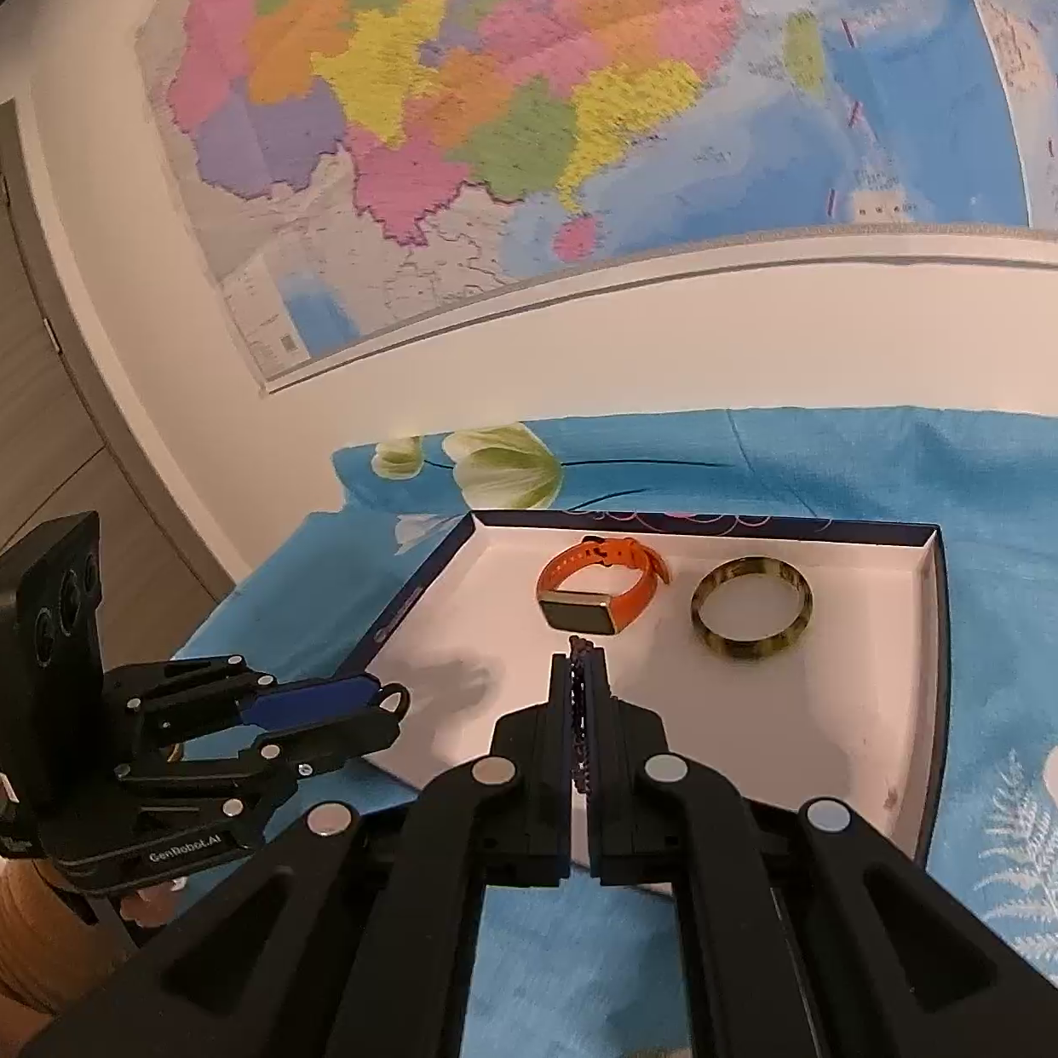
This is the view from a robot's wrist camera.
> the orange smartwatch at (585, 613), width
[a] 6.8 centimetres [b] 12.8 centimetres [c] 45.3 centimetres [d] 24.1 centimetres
[a] 6.8 centimetres
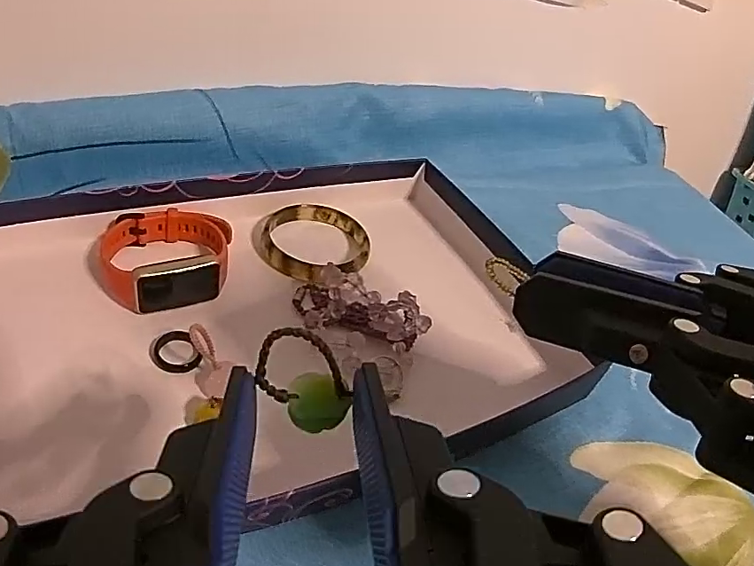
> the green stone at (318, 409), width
1.3 centimetres
